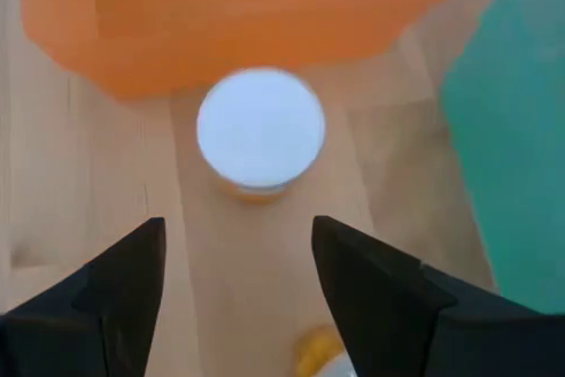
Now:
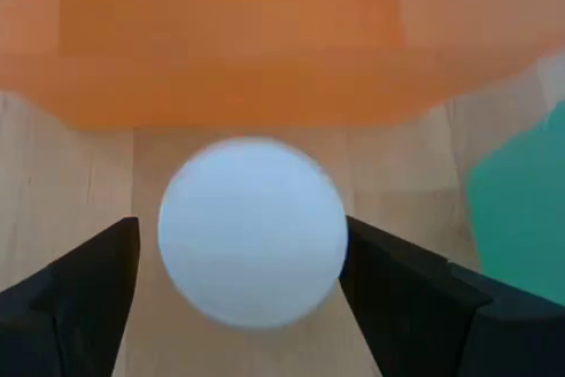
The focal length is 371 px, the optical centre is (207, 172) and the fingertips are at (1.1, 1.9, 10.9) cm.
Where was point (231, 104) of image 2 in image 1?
[240, 57]
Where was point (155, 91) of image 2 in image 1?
[182, 56]
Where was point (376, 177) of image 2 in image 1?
[366, 97]
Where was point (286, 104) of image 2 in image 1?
[282, 49]
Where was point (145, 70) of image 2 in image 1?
[174, 40]
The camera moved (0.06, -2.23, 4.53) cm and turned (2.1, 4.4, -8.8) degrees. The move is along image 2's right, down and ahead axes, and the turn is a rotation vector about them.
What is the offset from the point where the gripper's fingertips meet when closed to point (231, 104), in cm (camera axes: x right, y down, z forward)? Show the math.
In image 1: (240, 57)
Lens distortion: small
Without the rotation = (240, 57) rotated by (-2.1, -4.4, 8.8) degrees = (227, 76)
Disparity in y = 76 − 104 = -28 px
Pixels from centre = 76 − 172 = -96 px
Depth = (focal length × move down − pixels from centre × move ahead) ÷ disparity = (371 × (-2.23) − (-96) × 4.53) ÷ (-28) = (-827.33 − (-434.88)) ÷ (-28) = -392.45 ÷ (-28) = 14.0 cm
Right of the camera = (x − centre x) × depth ÷ focal length = (231 − 207) × 14.0 ÷ 371 = 0.9 cm
Down from the camera = (y − centre y) × depth ÷ focal length = (104 − 172) × 14.0 ÷ 371 = -2.6 cm
From the fingertips = (right, down, depth) − fingertips = (0.9, -2.6, 14.0) − (1.1, 1.9, 10.9) = (-0.2, -4.5, 3.1) cm
Between the fingers? no
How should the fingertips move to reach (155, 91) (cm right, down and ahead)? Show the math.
In image 1: (182, 56)
Lens distortion: small
Without the rotation = (182, 56) rotated by (-2.1, -4.4, 8.8) degrees = (171, 65)
Disparity in y = 65 − 91 = -26 px
Pixels from centre = 65 − 172 = -107 px
Depth = (focal length × move down − pixels from centre × move ahead) ÷ disparity = (371 × (-2.23) − (-107) × 4.53) ÷ (-26) = (-827.33 − (-484.71)) ÷ (-26) = -342.62 ÷ (-26) = 13.2 cm
Right of the camera = (x − centre x) × depth ÷ focal length = (155 − 207) × 13.2 ÷ 371 = -1.9 cm
Down from the camera = (y − centre y) × depth ÷ focal length = (91 − 172) × 13.2 ÷ 371 = -2.9 cm
From the fingertips = (right, down, depth) − fingertips = (-1.9, -2.9, 13.2) − (1.1, 1.9, 10.9) = (-3.0, -4.8, 2.3) cm
Between the fingers? no
